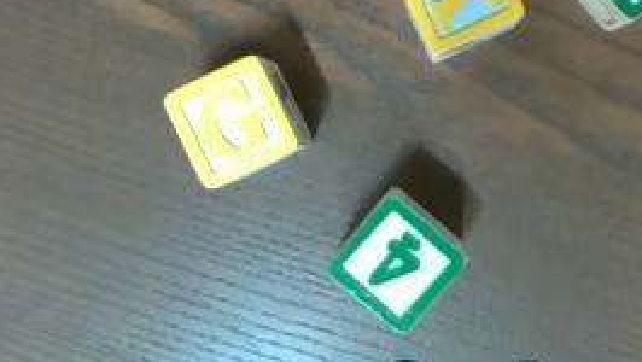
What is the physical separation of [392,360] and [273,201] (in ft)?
0.213

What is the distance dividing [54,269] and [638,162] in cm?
19.3

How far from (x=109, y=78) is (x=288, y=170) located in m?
0.065

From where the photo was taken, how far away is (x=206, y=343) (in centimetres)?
26.9

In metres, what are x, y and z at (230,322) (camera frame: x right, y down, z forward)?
(-0.028, 0.046, 0.268)

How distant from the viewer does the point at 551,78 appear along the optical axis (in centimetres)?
24.7

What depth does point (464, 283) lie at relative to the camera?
0.842ft

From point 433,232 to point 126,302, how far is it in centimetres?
10.7

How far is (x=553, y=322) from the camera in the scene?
254 mm

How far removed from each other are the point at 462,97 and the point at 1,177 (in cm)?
15.1

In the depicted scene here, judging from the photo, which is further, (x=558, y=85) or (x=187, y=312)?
(x=187, y=312)

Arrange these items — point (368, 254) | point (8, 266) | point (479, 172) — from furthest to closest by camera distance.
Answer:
point (8, 266), point (479, 172), point (368, 254)

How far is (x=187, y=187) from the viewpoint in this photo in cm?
26.6

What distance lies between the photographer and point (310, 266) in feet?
0.862

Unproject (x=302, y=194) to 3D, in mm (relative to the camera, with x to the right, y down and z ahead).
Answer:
(-5, 4, 261)

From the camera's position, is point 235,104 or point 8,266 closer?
point 235,104

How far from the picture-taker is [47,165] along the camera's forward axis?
0.271 m

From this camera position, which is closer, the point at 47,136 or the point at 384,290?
the point at 384,290

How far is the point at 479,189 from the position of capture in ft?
0.831

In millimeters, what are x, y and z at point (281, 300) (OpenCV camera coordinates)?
(-12, 39, 265)

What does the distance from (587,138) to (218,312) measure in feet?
0.437

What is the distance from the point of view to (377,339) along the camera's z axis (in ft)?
0.858

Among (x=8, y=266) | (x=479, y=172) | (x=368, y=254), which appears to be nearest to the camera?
(x=368, y=254)
